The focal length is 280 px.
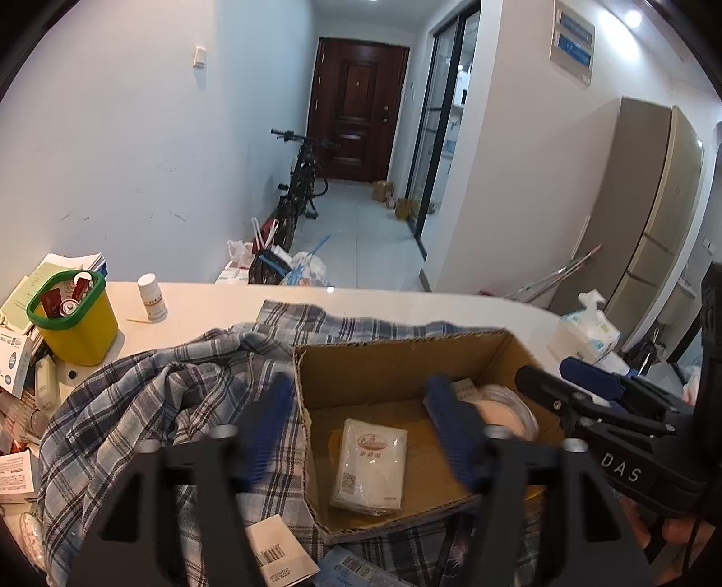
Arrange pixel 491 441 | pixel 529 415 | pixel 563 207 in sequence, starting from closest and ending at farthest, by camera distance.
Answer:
pixel 491 441 → pixel 529 415 → pixel 563 207

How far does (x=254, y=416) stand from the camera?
0.079 meters

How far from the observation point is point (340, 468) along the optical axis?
0.183 meters

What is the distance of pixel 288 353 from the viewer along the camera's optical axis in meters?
0.288

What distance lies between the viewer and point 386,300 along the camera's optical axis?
418mm

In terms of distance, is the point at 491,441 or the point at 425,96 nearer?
the point at 491,441

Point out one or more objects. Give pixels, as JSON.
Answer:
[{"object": "ceiling lamp", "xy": [632, 17]}]

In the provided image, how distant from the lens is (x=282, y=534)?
12.8 cm

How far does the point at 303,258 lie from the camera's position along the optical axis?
1480 mm

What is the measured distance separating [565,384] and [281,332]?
0.299 metres

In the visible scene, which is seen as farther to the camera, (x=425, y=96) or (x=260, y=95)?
(x=425, y=96)

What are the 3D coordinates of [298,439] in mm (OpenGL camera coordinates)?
(-57, -123, -229)

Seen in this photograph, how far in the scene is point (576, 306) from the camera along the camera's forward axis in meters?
1.390

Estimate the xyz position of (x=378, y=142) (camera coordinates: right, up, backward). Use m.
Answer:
(0.249, 2.222, -3.347)

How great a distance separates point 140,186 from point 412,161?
2667mm

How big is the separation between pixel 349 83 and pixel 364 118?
0.550 metres

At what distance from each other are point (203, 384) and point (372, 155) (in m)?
3.888

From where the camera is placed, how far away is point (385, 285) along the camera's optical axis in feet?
5.910
